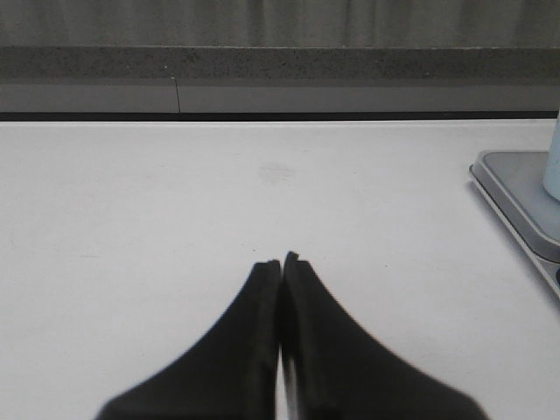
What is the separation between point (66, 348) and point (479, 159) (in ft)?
1.243

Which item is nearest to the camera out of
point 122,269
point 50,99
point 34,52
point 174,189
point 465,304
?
point 465,304

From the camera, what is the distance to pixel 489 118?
589mm

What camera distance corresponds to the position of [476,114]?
1.922 feet

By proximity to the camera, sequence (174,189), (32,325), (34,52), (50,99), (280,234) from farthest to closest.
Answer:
(50,99), (34,52), (174,189), (280,234), (32,325)

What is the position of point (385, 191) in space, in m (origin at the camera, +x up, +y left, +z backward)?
(-0.001, -0.106, -0.434)

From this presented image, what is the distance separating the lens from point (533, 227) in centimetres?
33.0

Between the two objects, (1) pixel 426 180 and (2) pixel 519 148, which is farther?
(2) pixel 519 148

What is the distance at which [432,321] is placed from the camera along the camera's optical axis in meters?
0.297

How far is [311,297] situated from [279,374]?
140 millimetres

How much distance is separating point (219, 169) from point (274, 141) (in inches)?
3.51

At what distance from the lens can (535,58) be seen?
53.1cm

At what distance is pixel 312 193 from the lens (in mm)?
427

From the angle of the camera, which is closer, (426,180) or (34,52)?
(426,180)

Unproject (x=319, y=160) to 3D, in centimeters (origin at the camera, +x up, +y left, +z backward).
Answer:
(3.4, -4.4, -48.4)

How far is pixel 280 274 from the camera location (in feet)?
0.384

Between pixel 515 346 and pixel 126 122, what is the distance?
482 millimetres

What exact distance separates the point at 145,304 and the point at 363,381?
0.888ft

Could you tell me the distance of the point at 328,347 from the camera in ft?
0.241

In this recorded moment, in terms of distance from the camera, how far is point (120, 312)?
29.9 cm

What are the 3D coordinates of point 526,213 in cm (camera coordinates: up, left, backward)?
(-1.8, -19.4, -34.3)

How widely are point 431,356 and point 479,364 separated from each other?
29 mm

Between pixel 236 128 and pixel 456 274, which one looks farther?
pixel 236 128
